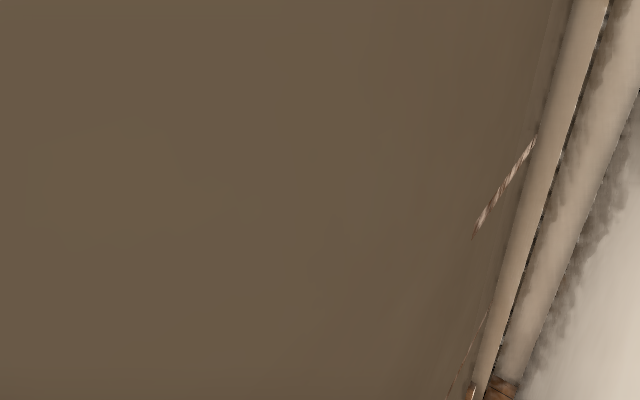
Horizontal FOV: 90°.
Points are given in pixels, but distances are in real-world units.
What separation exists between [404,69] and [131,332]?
0.167 m

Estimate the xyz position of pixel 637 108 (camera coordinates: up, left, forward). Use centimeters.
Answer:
(17.0, -59.1, 60.2)

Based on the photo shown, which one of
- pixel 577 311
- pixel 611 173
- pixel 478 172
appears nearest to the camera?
pixel 478 172

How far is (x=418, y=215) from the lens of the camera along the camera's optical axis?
9.96 inches

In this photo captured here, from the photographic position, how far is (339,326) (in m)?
0.198

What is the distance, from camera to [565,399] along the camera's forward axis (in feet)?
1.081

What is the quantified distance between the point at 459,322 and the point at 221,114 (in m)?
0.599

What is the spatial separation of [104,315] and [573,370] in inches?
17.28

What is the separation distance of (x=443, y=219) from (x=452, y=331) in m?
0.319

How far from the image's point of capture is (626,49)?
67.3 centimetres

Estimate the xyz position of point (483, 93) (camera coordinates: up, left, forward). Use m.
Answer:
(0.098, -0.151, 0.298)

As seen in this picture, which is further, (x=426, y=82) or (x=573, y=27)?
(x=573, y=27)

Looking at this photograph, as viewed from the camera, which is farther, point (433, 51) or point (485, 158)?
point (485, 158)

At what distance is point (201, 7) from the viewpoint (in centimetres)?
8.3

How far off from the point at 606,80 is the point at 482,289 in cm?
53.7

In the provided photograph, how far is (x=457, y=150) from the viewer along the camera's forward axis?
0.285 meters

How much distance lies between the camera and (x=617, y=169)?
57.6cm

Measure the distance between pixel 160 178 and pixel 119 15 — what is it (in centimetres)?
3.8

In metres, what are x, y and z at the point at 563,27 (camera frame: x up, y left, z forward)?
(0.298, -0.421, 0.559)

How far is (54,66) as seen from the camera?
64 mm

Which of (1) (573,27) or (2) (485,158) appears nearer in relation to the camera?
(2) (485,158)

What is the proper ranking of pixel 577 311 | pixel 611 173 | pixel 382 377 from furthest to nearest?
1. pixel 611 173
2. pixel 577 311
3. pixel 382 377

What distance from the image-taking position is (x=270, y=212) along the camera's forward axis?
124 millimetres
